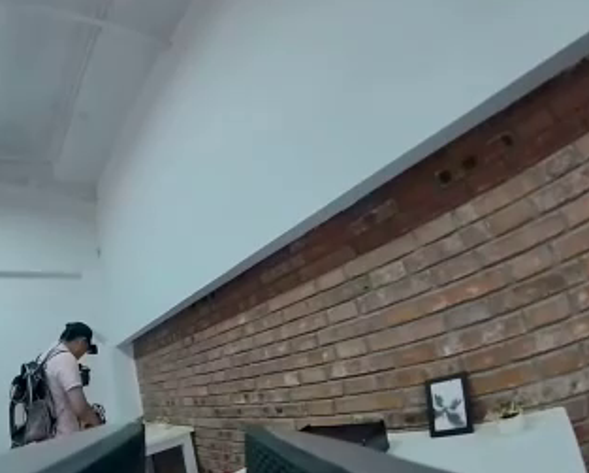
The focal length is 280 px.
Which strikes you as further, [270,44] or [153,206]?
[153,206]

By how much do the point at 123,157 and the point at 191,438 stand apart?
2.097 m

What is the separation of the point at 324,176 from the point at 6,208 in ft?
8.766

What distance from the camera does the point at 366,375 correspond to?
2.744 feet

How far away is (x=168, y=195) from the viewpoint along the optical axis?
1436 mm

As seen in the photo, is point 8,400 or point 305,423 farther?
point 8,400

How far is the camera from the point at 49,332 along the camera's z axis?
155.1cm

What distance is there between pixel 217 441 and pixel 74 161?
2592 mm

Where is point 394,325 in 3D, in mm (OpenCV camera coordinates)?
(297, 243, 824)

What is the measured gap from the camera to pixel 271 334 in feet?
3.553

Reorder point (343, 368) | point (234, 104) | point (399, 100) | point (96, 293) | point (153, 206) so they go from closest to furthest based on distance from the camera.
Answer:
point (399, 100) → point (343, 368) → point (234, 104) → point (153, 206) → point (96, 293)

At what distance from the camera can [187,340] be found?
1.437 metres

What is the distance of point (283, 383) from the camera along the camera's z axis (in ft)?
3.316

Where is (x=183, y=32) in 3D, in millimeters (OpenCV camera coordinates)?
(-575, -1280, 1528)

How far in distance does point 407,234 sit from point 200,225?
82.5 cm

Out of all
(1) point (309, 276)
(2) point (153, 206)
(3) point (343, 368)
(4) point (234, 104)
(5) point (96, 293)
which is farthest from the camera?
(5) point (96, 293)

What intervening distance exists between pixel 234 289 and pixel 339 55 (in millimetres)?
975

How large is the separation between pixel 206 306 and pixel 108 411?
1.324m

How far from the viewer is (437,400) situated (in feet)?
2.222

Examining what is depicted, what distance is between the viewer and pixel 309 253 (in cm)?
104.0

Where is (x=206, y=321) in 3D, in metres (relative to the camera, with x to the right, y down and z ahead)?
(-0.435, 0.428, 1.349)

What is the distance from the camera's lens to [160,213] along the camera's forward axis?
1.469m

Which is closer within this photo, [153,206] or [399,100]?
[399,100]
